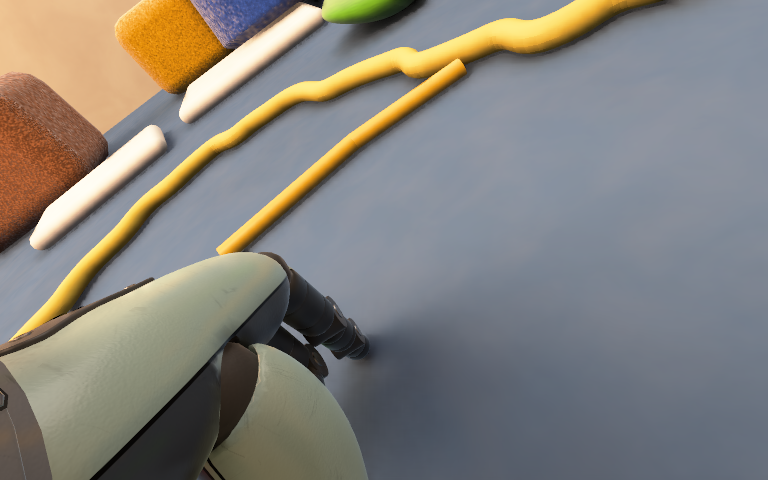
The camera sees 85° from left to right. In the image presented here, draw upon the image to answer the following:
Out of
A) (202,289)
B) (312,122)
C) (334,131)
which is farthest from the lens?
(312,122)

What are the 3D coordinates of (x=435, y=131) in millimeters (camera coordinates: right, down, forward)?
(40, -85, 329)

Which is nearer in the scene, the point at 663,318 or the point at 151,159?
the point at 663,318

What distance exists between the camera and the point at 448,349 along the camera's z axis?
191 millimetres

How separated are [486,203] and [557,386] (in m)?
0.12

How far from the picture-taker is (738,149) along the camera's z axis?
0.600 ft

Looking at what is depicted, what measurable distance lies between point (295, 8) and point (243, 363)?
104.6cm

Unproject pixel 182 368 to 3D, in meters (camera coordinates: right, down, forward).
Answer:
(-0.033, 0.021, 0.070)

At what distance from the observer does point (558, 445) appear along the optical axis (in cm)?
14.3

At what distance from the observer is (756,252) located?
0.15 meters

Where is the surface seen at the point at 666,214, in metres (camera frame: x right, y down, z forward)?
(0.121, -0.011, 0.180)

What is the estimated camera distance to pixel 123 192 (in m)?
0.77

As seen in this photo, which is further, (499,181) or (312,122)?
(312,122)

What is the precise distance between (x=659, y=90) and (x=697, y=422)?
0.595ft

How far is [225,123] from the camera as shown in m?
0.71

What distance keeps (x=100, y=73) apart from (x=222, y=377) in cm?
318.0

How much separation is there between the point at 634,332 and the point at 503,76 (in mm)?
240

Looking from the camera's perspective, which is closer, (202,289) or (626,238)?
(202,289)

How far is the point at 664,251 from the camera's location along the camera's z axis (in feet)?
0.56

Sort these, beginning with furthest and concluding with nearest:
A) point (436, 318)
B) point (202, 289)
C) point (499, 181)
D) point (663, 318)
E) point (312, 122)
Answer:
1. point (312, 122)
2. point (499, 181)
3. point (436, 318)
4. point (663, 318)
5. point (202, 289)

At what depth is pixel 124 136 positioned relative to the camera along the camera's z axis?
4.260 feet

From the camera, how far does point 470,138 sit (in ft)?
0.97

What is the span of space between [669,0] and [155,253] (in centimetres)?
51.6
